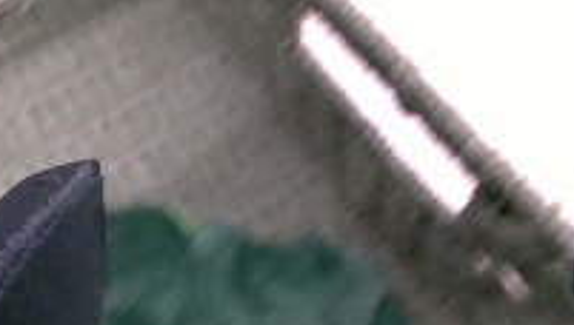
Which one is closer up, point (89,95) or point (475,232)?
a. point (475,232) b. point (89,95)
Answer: a
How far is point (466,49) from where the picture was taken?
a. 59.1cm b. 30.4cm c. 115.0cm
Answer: b
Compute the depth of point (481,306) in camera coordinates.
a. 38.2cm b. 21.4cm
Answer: b
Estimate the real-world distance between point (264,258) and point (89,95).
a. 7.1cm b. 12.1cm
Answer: b
